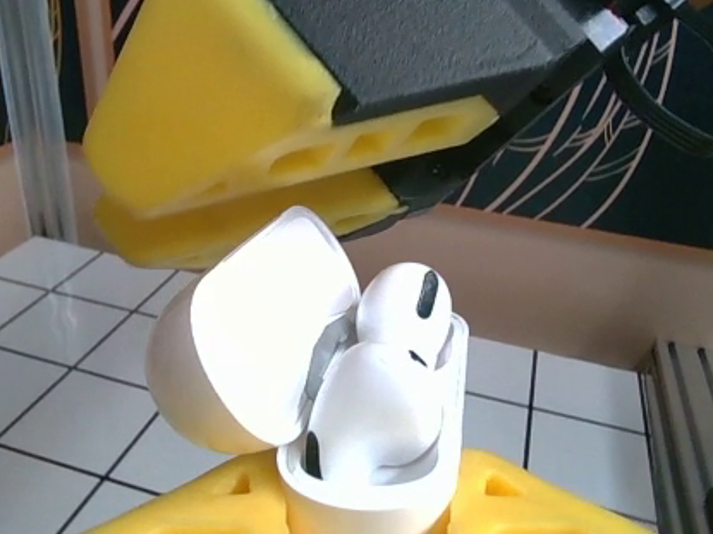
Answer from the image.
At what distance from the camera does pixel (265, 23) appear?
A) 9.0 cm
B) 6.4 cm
A
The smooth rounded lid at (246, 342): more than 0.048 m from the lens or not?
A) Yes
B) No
A
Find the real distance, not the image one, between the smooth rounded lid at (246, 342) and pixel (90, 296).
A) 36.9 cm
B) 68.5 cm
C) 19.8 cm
B
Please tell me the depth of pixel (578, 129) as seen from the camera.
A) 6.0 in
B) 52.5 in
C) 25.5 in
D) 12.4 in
C
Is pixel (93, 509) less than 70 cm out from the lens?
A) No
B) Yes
B
